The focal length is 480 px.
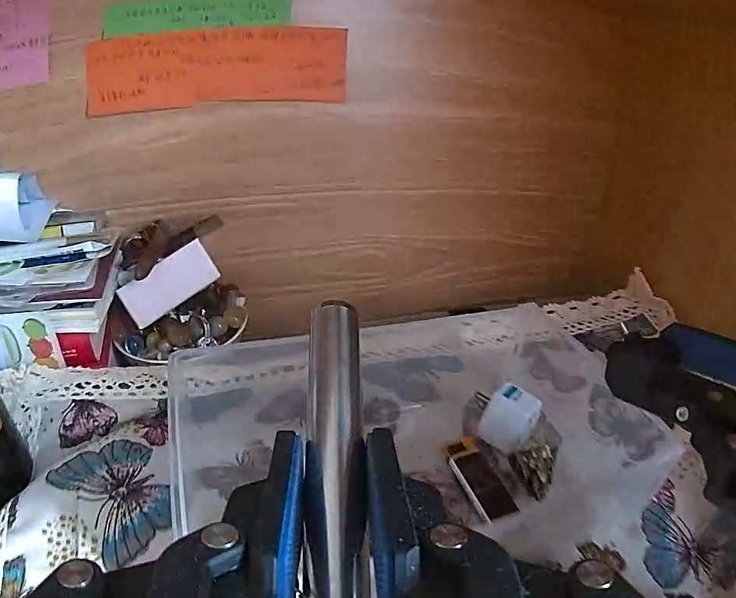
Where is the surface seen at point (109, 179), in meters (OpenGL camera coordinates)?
(-0.203, 0.098, -0.330)

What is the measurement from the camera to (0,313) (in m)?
0.227

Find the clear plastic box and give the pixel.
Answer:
[211,368]

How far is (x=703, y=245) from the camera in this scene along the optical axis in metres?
0.370

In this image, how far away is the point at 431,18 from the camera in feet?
1.147

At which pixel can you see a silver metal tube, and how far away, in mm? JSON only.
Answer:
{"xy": [332, 412], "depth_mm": 126}

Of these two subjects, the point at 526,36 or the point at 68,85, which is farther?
the point at 526,36

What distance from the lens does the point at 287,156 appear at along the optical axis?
1.223 feet

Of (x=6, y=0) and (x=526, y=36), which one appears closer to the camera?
(x=6, y=0)

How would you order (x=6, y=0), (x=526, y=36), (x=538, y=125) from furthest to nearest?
(x=538, y=125) > (x=526, y=36) > (x=6, y=0)

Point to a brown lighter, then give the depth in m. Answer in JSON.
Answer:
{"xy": [479, 481], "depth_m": 0.268}

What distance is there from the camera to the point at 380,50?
0.353 m

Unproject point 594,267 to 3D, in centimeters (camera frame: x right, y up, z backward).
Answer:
(27.2, 4.0, -52.7)

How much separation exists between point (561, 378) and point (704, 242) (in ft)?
0.652

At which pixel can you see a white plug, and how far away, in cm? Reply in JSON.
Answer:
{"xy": [511, 415], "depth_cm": 28.8}

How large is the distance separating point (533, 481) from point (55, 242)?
337 mm

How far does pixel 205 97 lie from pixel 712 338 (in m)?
0.358

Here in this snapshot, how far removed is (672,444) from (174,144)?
45.8 centimetres

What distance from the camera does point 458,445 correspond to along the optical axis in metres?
0.297

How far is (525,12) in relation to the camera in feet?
1.205

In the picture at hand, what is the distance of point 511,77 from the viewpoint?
397 millimetres
